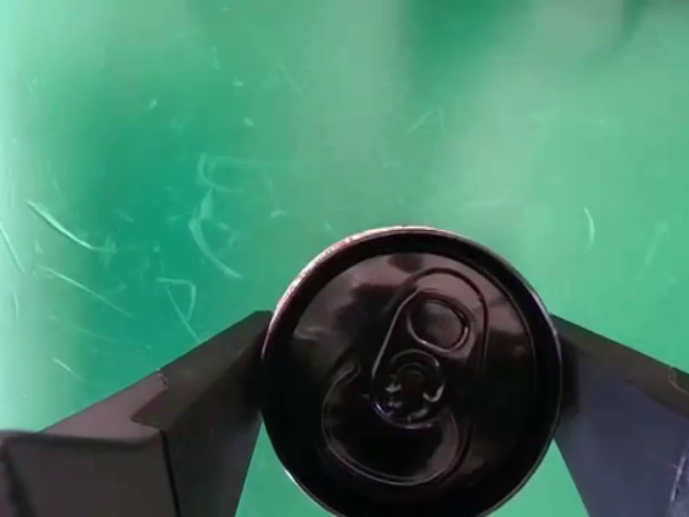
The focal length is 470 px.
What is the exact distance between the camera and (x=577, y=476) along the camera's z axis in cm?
8.4

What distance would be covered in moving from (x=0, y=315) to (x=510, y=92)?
29.3 cm

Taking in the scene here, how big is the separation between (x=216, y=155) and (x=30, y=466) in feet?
0.714

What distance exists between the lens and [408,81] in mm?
231

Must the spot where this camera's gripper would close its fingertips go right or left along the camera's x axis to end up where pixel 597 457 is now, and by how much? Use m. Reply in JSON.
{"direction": "right", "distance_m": 0.027}

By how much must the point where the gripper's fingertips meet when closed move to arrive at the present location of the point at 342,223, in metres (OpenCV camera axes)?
(-0.017, -0.037, 0.129)

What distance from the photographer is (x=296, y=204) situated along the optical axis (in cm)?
23.9

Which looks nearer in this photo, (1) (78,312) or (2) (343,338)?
(2) (343,338)

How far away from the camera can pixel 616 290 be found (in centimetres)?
22.7

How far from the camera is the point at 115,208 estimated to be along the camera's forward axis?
24.9 cm

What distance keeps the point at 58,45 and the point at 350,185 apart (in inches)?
6.65

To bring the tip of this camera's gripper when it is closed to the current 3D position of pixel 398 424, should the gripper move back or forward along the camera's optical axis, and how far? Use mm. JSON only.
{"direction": "back", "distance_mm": 22}

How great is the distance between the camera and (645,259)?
225 millimetres

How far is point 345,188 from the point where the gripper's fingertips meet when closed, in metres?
0.140

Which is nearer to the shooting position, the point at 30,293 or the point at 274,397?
the point at 274,397

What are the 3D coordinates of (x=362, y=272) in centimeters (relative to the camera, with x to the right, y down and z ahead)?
(0.4, 0.3, 8.9)

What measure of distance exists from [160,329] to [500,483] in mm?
206

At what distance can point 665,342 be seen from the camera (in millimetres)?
226

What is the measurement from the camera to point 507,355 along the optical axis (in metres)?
0.087

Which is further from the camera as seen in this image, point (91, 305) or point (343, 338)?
point (91, 305)

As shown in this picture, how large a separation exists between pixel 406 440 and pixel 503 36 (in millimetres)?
210

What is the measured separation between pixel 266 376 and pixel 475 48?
20.2 cm

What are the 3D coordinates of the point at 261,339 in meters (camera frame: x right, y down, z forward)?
(-0.016, 0.016, 0.093)

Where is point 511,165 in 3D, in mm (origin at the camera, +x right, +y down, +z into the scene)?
(83, -46, 228)

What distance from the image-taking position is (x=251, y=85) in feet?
0.781
